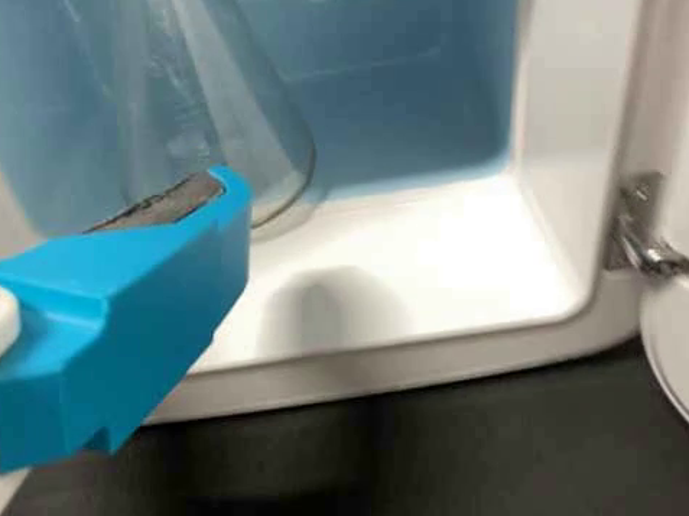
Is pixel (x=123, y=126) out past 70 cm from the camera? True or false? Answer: False
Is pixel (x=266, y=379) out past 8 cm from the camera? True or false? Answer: True
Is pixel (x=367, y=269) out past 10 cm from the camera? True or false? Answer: True
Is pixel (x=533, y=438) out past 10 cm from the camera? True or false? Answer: True
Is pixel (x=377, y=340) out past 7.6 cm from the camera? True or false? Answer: True
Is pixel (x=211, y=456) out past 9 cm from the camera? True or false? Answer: True
